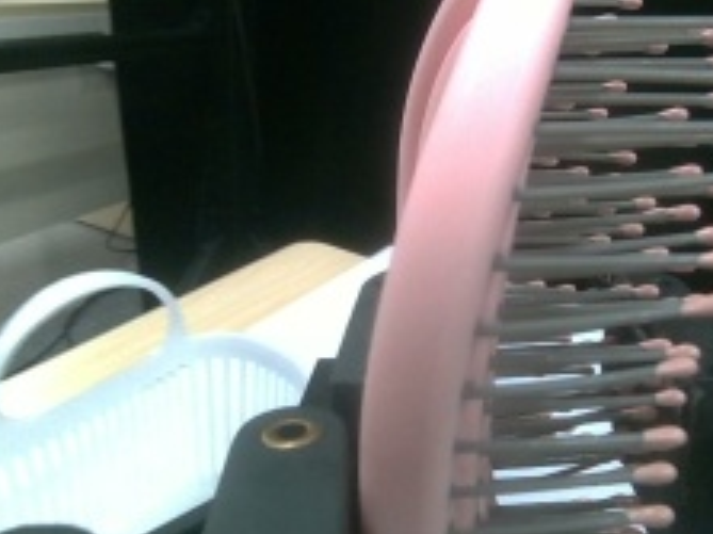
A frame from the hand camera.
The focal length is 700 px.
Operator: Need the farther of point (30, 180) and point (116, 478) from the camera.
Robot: point (30, 180)
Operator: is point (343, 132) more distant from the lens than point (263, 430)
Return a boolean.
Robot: true
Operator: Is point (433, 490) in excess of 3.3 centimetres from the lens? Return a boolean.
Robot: true
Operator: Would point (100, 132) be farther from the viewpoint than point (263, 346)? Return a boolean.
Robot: true
